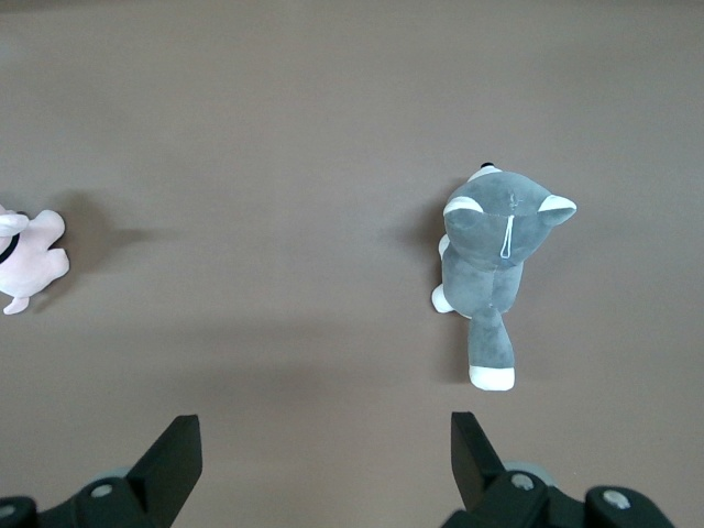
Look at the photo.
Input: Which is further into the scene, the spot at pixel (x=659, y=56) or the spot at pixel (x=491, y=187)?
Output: spot at pixel (x=659, y=56)
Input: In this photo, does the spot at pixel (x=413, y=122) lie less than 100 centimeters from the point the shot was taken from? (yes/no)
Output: yes
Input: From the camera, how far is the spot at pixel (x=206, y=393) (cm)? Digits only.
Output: 60.9
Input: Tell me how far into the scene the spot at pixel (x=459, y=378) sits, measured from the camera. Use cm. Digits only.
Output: 60.5
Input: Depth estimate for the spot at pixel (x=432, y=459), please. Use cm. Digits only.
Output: 60.7
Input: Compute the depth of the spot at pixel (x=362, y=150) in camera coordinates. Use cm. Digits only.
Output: 59.9
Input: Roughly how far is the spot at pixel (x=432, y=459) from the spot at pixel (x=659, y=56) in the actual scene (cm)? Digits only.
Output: 65.2
